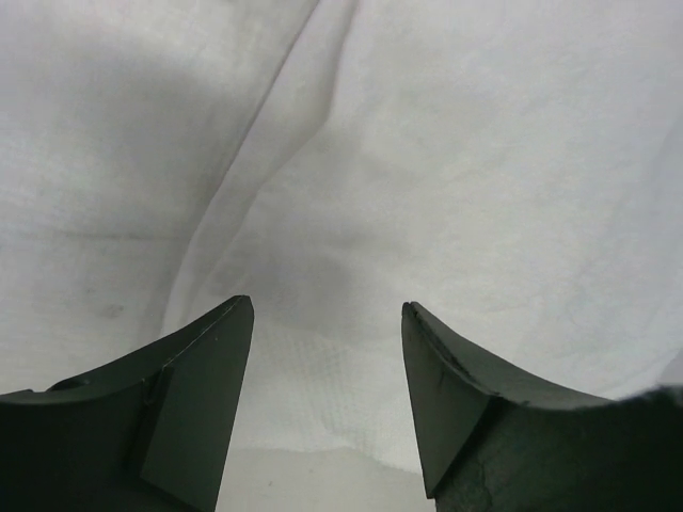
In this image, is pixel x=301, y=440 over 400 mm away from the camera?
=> No
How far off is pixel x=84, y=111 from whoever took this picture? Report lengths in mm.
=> Somewhere near 142 mm.
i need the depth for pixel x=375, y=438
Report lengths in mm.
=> I'd say 266 mm.
